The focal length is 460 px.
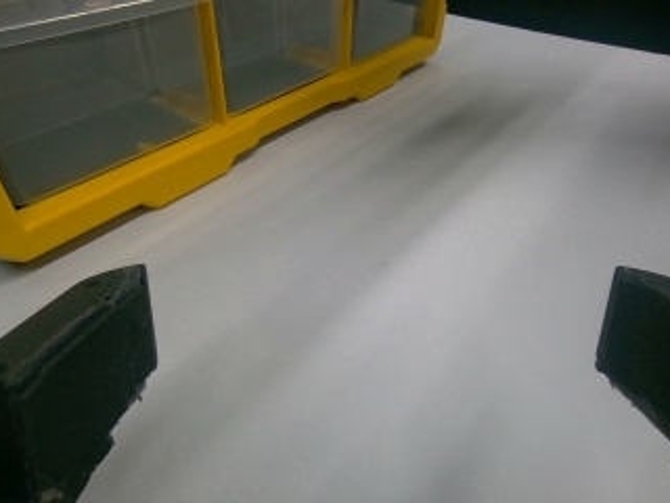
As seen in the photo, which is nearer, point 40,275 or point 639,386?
point 639,386

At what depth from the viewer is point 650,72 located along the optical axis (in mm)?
439

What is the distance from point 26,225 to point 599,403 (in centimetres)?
24.5

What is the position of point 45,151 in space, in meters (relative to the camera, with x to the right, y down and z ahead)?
(-0.125, -0.043, 0.195)

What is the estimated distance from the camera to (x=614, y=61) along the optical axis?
0.46 meters

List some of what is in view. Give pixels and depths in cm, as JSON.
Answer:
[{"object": "organizer", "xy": [153, 189], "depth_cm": 23.8}]

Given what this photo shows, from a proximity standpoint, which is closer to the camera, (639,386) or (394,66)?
(639,386)

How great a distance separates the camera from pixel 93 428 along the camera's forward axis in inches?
2.75

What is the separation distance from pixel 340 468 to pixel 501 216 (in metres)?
0.17

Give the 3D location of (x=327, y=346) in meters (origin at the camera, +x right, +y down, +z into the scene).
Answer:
(-0.003, 0.039, 0.185)

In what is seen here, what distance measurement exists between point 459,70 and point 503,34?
0.451 ft

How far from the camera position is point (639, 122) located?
355 millimetres

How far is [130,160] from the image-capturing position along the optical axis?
0.23 metres

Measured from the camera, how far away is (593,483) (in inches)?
5.86

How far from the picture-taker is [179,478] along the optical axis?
0.14m

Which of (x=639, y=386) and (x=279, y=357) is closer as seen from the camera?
(x=639, y=386)

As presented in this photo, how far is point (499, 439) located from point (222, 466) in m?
0.10

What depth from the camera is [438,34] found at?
42.1 cm
